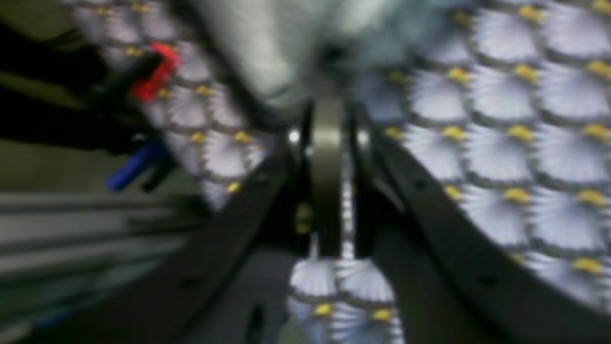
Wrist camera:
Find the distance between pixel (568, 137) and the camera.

14.9 centimeters.

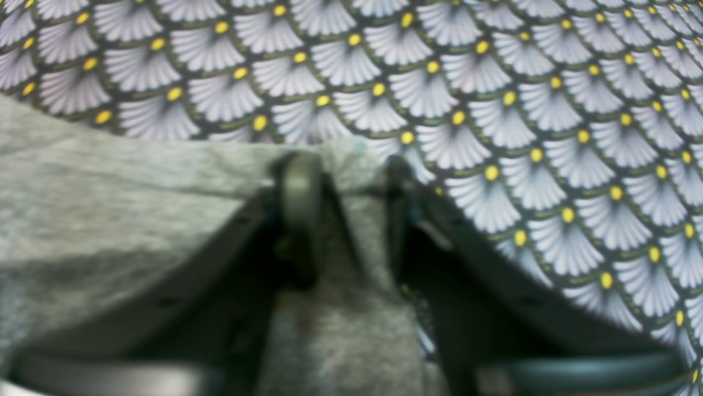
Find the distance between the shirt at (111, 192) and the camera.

10.1 centimeters.

